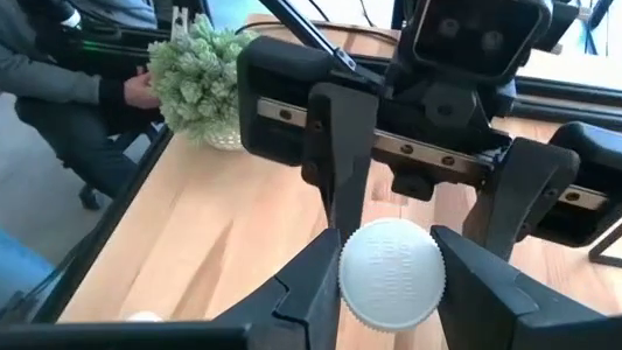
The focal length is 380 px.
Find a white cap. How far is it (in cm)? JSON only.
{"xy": [390, 272], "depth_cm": 9.0}
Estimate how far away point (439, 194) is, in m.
0.46
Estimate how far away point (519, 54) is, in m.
0.15
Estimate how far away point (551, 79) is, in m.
0.57
